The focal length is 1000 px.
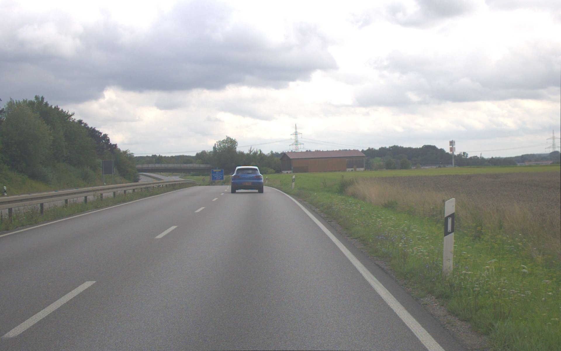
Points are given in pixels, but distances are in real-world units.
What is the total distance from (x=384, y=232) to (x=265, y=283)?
834 cm

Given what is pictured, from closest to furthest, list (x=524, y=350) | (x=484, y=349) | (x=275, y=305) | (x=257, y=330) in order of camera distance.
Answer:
(x=524, y=350), (x=484, y=349), (x=257, y=330), (x=275, y=305)

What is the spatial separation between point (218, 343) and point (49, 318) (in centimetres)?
222

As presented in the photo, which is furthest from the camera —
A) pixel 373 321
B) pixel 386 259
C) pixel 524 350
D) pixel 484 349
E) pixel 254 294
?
pixel 386 259

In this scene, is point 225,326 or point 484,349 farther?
point 225,326

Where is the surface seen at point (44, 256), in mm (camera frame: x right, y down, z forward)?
(-3881, 1388, 16576)

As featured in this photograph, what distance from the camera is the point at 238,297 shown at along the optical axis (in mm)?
11261

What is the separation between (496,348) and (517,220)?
15250 millimetres

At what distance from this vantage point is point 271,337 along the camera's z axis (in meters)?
8.74

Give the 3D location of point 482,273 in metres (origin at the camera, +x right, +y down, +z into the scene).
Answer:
(2.52, 1.24, 12.40)

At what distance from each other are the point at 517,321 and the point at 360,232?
12.5 m

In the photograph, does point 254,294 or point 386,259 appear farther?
point 386,259

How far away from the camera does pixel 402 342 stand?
8523 millimetres

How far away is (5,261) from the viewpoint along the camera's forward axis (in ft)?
50.6

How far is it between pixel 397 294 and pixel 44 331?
4307 millimetres

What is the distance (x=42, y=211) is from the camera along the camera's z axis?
27.7 meters

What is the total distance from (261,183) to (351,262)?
43052mm

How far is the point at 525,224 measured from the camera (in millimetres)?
21595

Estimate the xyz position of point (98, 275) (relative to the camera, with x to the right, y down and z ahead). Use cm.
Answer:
(-243, 140, 1355)

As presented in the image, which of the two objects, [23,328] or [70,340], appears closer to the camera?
[70,340]

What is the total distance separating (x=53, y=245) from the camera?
18.8 metres

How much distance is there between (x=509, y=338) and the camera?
833cm

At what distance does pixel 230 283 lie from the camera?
41.4ft
